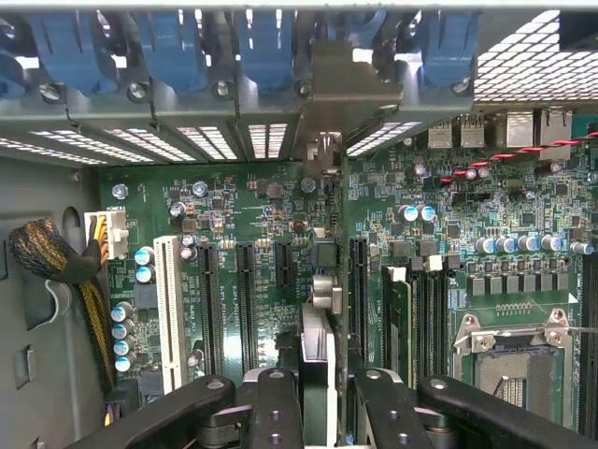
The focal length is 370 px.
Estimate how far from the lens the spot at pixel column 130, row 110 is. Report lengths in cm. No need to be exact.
roughly 9 centimeters

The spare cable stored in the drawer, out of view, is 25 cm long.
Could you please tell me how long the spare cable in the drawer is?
25 cm

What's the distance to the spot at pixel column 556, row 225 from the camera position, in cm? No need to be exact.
roughly 22 centimeters

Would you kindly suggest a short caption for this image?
Robot gripper working inside an open computer

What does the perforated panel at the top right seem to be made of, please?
Metal

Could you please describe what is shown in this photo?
The photo looks into an open metal computer case with a green circuit board covered in slots, capacitors and other components. A row of blue plastic pieces runs along the top, and a bundle of wires with a white connector is on the left. Black gripper fingers reach in from the bottom edge.

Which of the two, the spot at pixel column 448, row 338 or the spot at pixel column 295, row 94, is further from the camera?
the spot at pixel column 448, row 338

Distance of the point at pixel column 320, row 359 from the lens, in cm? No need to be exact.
roughly 12 centimeters

